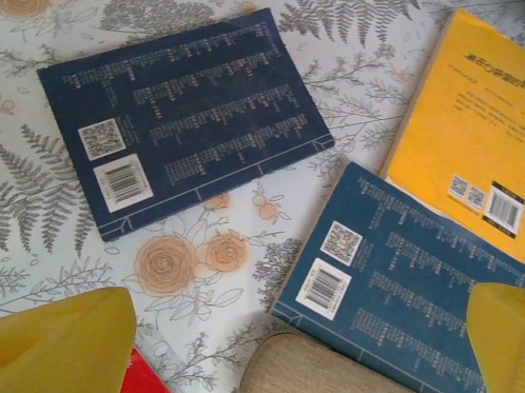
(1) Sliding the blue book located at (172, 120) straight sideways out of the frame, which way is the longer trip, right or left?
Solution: right
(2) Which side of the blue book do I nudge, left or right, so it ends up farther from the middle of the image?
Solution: right
